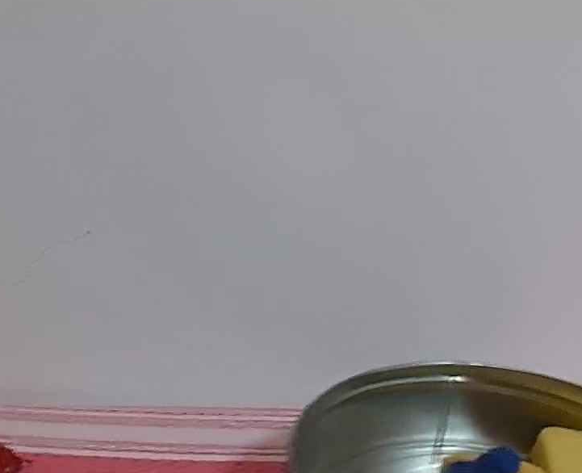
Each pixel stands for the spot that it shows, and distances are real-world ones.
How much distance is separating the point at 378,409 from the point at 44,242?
0.279m

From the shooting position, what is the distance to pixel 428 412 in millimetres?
323

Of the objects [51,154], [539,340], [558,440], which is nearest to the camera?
[558,440]

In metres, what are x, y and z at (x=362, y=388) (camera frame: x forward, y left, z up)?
(0.299, -0.047, -0.092)

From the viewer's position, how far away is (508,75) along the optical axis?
0.390 metres

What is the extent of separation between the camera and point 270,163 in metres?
0.380

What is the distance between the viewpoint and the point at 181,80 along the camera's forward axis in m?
0.357

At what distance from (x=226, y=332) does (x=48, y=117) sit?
224 millimetres

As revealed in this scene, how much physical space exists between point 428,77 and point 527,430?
27.6cm

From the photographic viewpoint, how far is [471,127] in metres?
0.397

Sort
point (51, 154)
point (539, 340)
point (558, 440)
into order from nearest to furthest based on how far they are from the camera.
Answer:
point (558, 440) < point (51, 154) < point (539, 340)

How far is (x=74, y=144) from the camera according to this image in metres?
0.352

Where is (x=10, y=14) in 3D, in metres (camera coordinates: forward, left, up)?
(0.322, 0.202, 0.189)

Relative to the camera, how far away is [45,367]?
37.3cm

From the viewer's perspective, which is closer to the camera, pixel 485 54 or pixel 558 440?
pixel 558 440

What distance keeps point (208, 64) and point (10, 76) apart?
15.3 centimetres

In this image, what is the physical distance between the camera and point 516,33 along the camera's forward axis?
382 millimetres

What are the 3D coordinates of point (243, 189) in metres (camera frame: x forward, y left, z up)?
(0.381, 0.035, 0.036)

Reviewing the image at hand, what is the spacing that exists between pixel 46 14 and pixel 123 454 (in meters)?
0.339

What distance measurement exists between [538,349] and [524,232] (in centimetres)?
12.1

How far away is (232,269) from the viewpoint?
1.281 ft

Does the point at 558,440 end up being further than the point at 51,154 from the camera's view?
No

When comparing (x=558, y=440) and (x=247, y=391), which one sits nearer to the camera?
(x=558, y=440)
